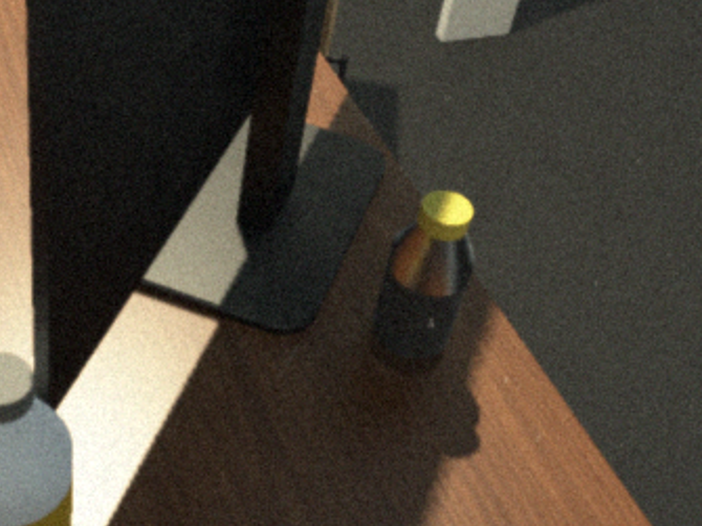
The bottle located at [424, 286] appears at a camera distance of 71.3 centimeters.
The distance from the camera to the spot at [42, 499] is 51.8 centimeters.
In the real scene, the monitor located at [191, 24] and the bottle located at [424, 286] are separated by 22.3 centimeters, point to point.
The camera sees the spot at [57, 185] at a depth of 47.3 centimeters.
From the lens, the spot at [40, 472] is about 51.4 centimeters away.
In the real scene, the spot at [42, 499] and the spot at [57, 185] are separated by 14.6 centimeters, point to point.
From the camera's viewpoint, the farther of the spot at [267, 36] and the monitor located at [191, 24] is the spot at [267, 36].
